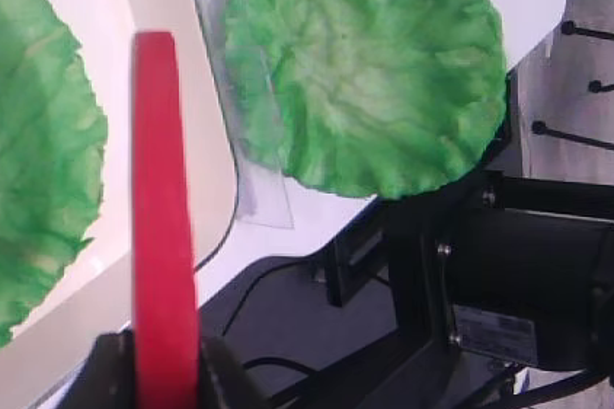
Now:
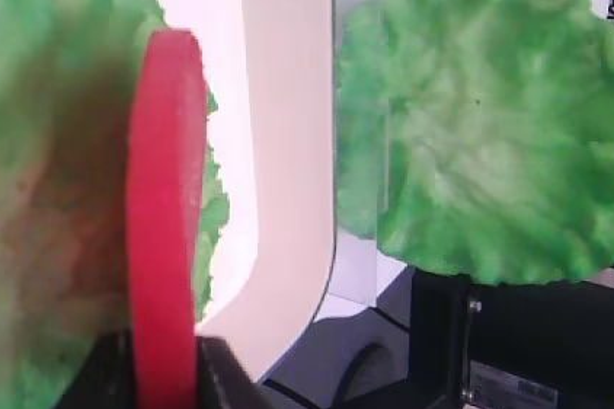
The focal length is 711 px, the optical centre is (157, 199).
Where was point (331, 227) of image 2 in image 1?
[229, 156]
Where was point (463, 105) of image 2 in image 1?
[334, 42]
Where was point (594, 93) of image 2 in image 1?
[427, 11]
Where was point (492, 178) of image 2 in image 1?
[372, 101]
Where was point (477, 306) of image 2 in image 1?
[446, 249]
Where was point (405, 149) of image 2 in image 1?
[301, 89]
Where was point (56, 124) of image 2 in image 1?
out of view
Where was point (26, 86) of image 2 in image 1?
out of view
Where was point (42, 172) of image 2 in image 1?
out of view
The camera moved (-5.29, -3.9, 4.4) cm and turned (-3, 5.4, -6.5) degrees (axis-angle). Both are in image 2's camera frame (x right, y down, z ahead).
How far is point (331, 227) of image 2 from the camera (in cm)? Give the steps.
Same point in image 1: (229, 156)
Lens distortion: small
With the camera's turn undone = (229, 156) rotated by (3, -5.4, 6.5) degrees = (169, 124)
Shift in x = 169 - 331 = -162 px
Pixels from centre = 169 - 157 = 12 px
Depth = (focal length * move right - pixels from centre * move ahead) / shift = (711 * (-5.29) - 12 * 4.4) / (-162) = (-3761.19 - 52.8) / (-162) = -3813.99 / (-162) = 23.5 cm
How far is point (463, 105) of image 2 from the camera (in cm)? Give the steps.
Same point in image 1: (334, 42)
Lens distortion: small
With the camera's turn undone = (334, 42) rotated by (3, -5.4, 6.5) degrees = (285, 23)
Shift in x = 285 - 463 = -178 px
Pixels from centre = 285 - 157 = 128 px
Depth = (focal length * move right - pixels from centre * move ahead) / shift = (711 * (-5.29) - 128 * 4.4) / (-178) = (-3761.19 - 563.2) / (-178) = -4324.39 / (-178) = 24.3 cm
